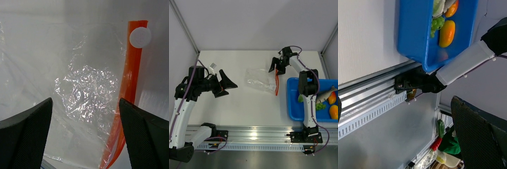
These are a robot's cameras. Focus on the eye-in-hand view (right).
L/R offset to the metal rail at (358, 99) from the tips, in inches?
4.2 in left, approximately.
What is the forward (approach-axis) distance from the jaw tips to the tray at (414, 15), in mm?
383 mm forward.
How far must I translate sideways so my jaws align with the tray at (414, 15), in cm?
Close to 5.6 cm right.
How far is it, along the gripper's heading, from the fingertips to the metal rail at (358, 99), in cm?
19.9 cm from the fingertips.
